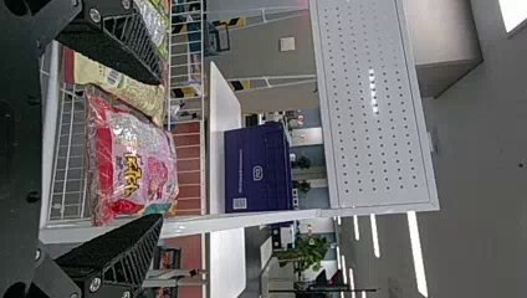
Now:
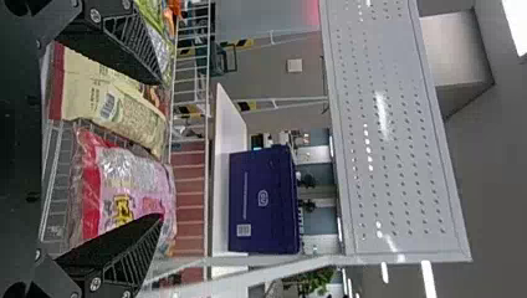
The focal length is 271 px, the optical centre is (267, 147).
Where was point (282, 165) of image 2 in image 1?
[276, 142]
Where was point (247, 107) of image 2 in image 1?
[241, 86]
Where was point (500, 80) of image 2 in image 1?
[489, 56]
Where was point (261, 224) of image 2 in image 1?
[256, 197]
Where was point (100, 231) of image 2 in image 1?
[114, 182]
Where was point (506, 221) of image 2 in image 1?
[489, 193]
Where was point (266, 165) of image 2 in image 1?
[260, 141]
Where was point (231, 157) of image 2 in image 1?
[226, 134]
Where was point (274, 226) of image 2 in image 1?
[268, 199]
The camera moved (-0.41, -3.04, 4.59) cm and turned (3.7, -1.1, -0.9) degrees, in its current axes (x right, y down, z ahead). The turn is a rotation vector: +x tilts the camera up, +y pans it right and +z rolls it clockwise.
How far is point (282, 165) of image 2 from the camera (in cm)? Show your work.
In image 1: (276, 142)
Lens distortion: small
With the camera's turn undone = (276, 142) rotated by (-3.7, 1.1, 0.9) degrees = (281, 160)
Parallax in y = 160 − 165 = -5 px, too small to triangulate
Depth ≈ 133.0 cm
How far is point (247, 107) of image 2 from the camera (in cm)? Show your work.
In image 1: (241, 86)
Lens distortion: small
With the camera's turn undone = (241, 86) rotated by (-3.7, 1.1, 0.9) degrees = (247, 104)
Parallax in y = 104 − 107 = -3 px, too small to triangulate
Depth ≈ 232.6 cm
